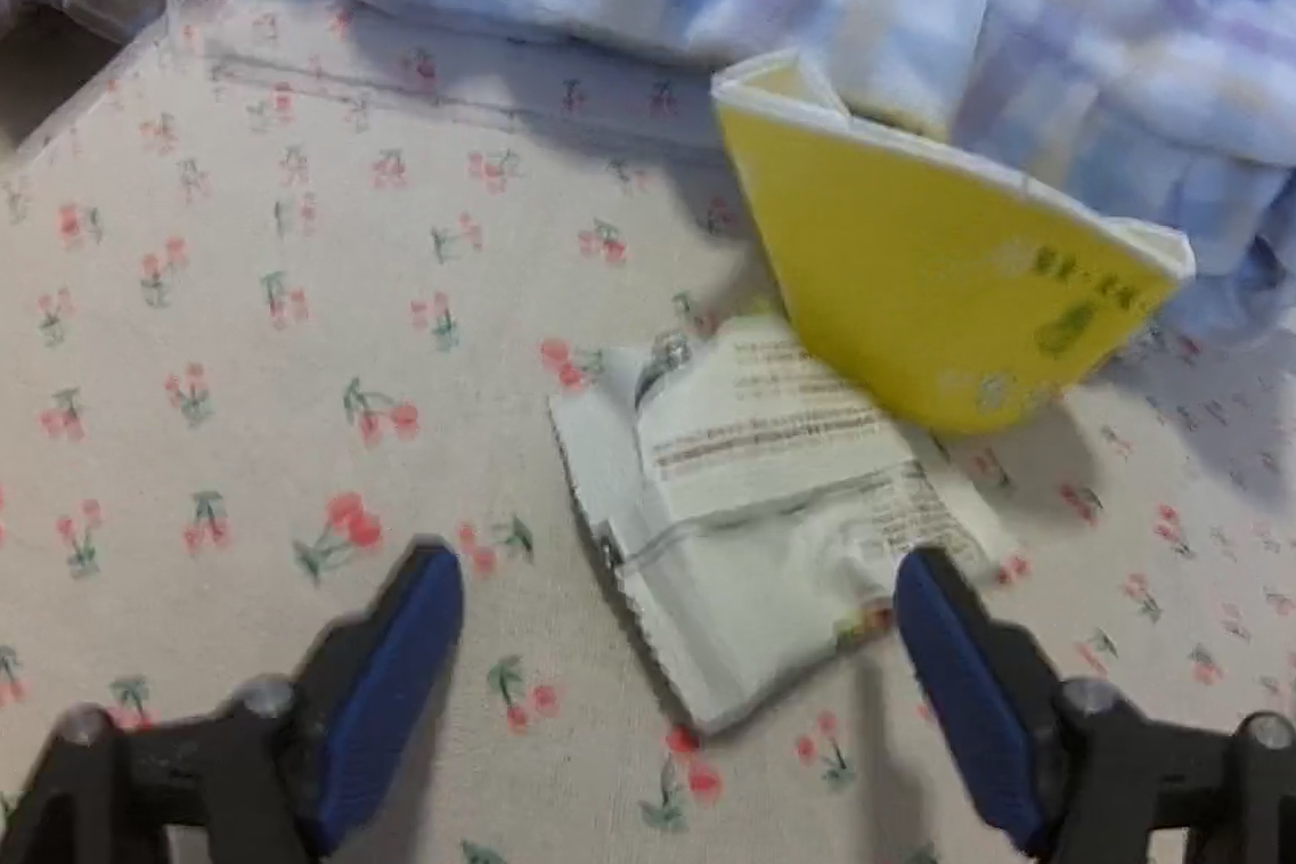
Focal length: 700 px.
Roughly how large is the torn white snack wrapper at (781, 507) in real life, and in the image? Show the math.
Actual size ≈ 7.2 cm
Edge pixels: (688, 342), (855, 637)
Size in pixels = √((855 − 688)² + (637 − 342)²) = 339 px
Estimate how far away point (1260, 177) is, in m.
0.172
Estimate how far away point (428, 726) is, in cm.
10.2
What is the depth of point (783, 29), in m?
0.177
